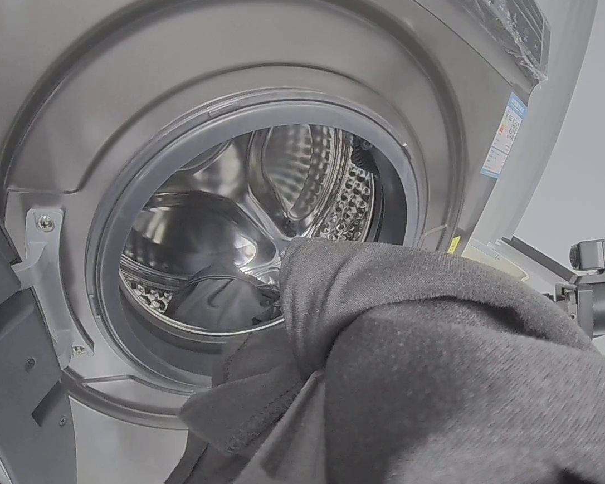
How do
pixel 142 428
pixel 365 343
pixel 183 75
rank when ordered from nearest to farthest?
1. pixel 365 343
2. pixel 183 75
3. pixel 142 428

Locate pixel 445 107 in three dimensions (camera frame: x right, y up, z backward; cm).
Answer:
(13.4, 12.8, -23.5)

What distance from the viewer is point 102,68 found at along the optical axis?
12.3 centimetres

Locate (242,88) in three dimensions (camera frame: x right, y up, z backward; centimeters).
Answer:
(-3.9, 9.3, -16.3)

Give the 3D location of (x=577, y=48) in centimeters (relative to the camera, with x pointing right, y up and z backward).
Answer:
(198.2, 141.1, -123.9)

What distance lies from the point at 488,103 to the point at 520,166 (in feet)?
5.828

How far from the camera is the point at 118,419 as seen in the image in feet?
0.822

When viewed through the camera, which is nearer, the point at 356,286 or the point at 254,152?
the point at 356,286

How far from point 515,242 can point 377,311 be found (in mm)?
2725

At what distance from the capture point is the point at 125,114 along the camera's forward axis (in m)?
0.143

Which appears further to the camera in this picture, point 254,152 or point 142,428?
point 254,152

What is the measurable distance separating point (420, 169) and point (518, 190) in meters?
2.052

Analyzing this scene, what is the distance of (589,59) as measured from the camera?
131.6cm

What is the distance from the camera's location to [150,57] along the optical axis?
13.1cm

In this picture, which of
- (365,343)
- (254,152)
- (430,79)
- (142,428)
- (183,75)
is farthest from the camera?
(254,152)

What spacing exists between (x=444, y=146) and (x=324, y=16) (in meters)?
0.182

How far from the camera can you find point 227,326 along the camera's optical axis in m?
0.413

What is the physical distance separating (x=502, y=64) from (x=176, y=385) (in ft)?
1.566

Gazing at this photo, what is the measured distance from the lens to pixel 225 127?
0.167 metres

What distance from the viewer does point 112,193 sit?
15.9 cm

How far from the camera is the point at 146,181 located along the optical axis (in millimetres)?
163

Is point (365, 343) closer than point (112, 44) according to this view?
Yes

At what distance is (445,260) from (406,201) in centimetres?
22.2
